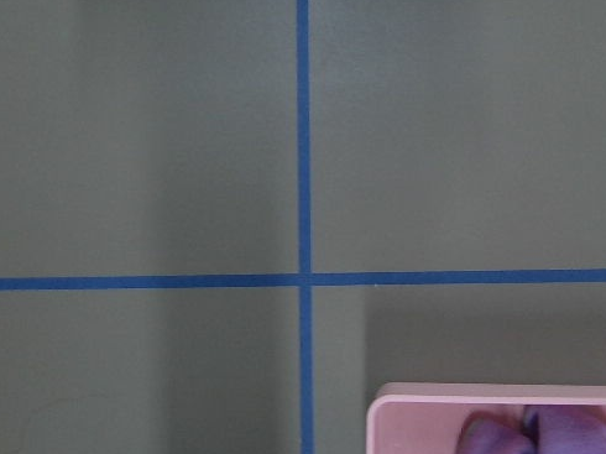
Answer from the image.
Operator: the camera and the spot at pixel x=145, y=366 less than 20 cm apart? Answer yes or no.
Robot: no
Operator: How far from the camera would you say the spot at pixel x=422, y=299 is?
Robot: 45.0 cm
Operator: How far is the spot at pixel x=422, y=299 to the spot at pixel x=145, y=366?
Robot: 22.8 cm
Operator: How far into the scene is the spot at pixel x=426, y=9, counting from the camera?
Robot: 47.4 cm
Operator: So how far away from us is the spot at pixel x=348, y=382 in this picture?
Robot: 44.9 cm
